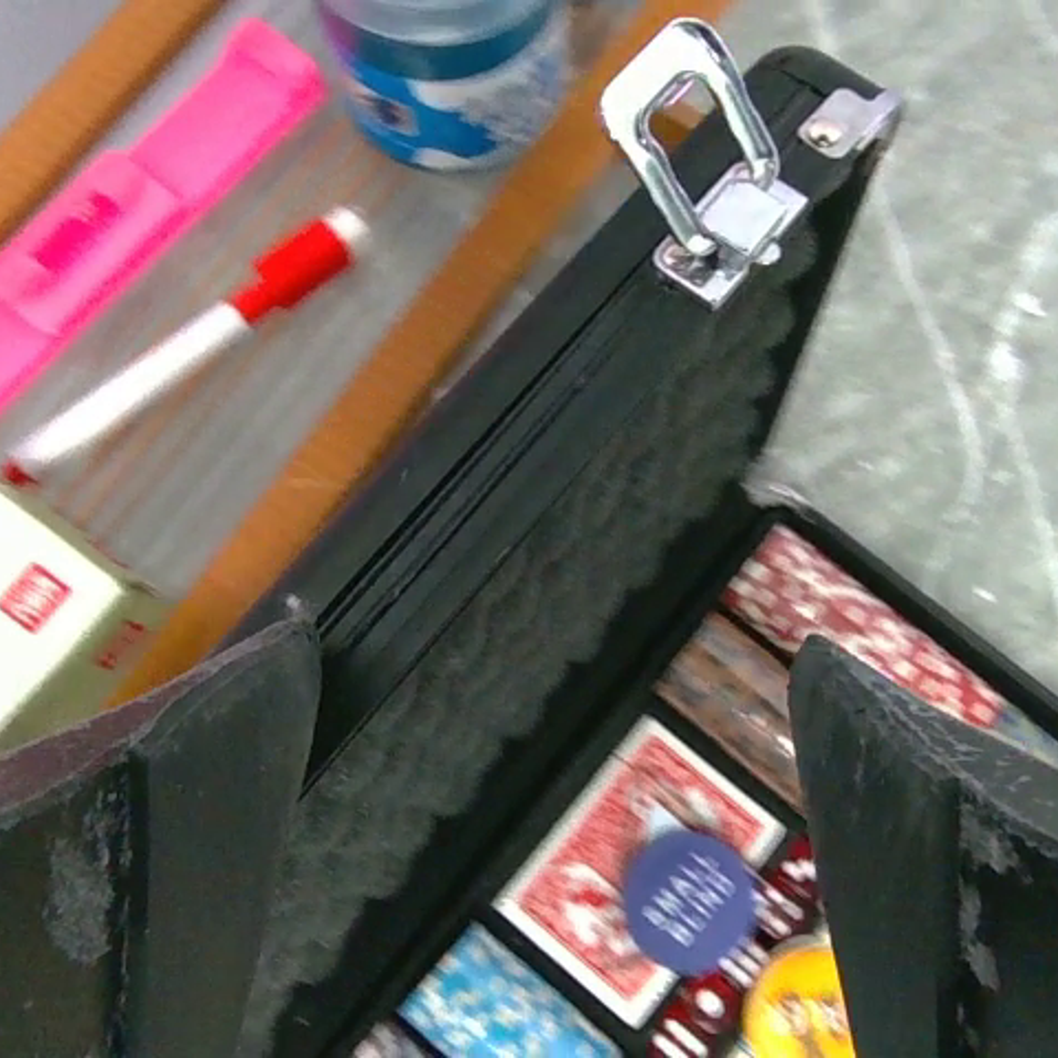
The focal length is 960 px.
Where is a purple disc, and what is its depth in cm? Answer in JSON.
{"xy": [686, 876], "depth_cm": 33.9}
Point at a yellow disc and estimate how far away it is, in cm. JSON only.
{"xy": [796, 1001], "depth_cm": 33.1}
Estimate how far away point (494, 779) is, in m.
0.337
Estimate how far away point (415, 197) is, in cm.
26.7
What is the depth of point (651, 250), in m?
0.164
